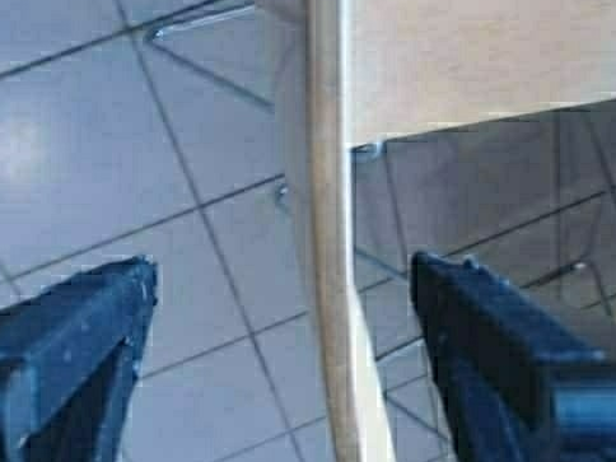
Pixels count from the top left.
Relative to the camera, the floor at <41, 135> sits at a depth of 101.2 cm.
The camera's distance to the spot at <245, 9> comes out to 101.0 cm.
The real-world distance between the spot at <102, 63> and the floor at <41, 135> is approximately 11.7 cm.
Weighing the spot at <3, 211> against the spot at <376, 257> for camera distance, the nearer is the spot at <3, 211>.
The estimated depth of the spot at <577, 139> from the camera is 124.8 cm.
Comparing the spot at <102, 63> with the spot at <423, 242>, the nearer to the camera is the spot at <102, 63>.
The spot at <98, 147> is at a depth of 103.8 cm.
